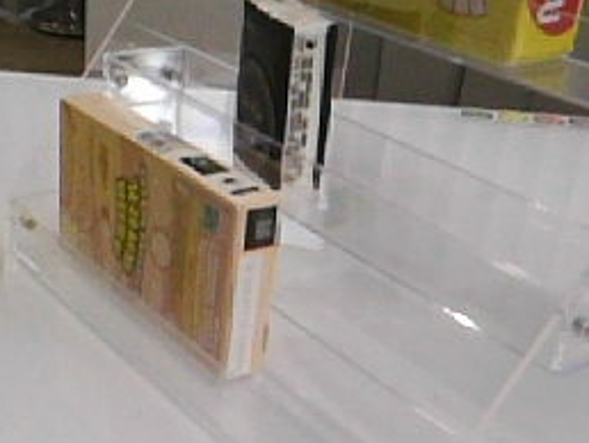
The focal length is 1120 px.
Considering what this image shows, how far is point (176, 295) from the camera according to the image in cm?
50.1

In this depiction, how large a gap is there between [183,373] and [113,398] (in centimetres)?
3.6

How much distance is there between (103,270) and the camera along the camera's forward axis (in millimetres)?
554

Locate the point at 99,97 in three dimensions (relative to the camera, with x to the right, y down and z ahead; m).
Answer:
(-0.098, -0.062, 0.564)

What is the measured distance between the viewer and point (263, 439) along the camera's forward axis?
1.497 feet

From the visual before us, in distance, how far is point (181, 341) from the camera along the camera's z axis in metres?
0.505

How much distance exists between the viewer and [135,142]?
510mm

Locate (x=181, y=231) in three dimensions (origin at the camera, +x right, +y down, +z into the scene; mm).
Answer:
(-49, 4, 489)

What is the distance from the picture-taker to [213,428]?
45.8 cm

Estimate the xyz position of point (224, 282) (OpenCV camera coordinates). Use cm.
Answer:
(-2.9, 2.5, 47.0)

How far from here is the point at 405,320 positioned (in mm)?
570

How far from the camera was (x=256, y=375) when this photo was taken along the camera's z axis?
501 millimetres

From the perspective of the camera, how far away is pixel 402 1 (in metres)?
0.492

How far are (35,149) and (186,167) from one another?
281 mm

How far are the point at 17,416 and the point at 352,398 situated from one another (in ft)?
0.480

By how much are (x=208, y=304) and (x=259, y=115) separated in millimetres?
89
